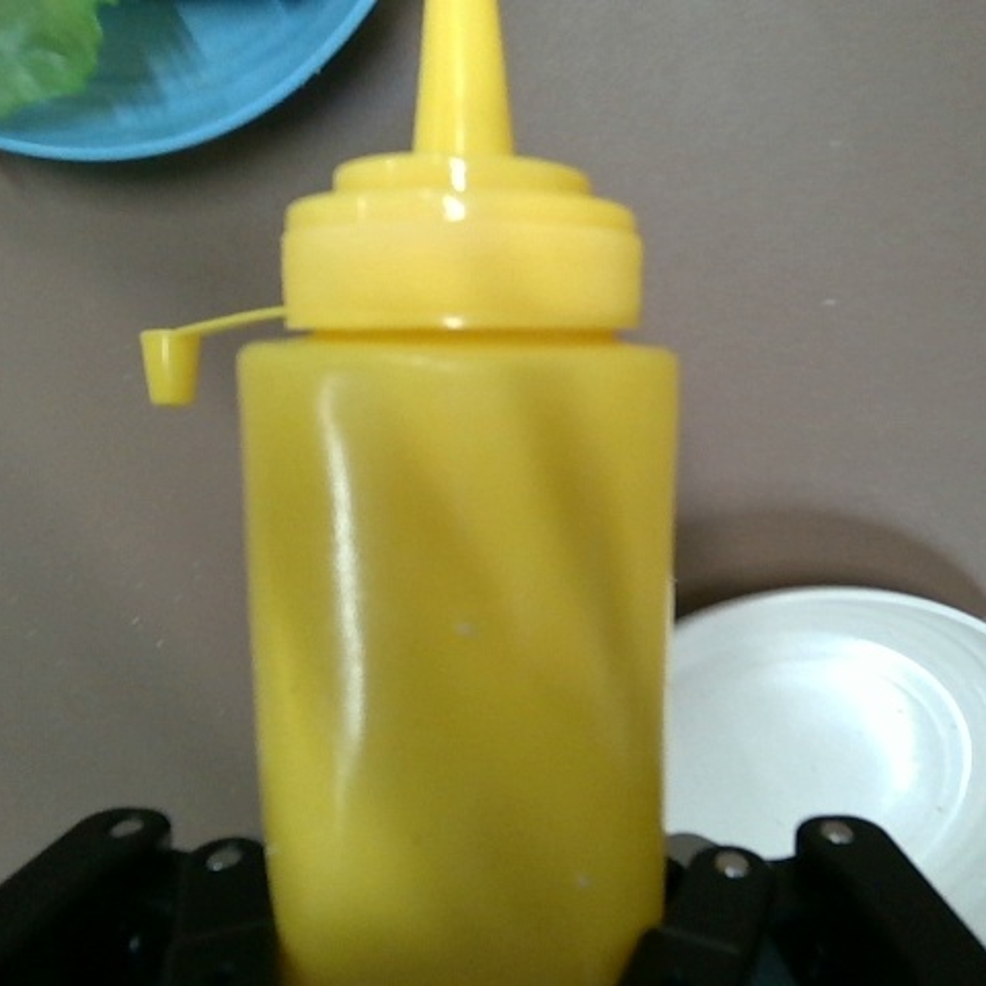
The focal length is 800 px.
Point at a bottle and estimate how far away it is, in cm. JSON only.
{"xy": [454, 619], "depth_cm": 7.5}
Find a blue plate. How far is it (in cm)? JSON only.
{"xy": [200, 93], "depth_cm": 20.5}
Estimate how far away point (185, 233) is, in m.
0.230
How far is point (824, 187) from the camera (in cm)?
22.5
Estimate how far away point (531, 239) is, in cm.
8.1
